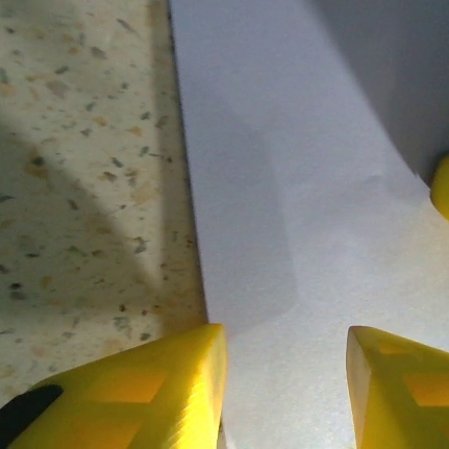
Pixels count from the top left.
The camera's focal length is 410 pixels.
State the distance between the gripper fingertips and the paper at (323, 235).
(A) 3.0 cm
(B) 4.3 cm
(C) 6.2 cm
(A) 3.0 cm

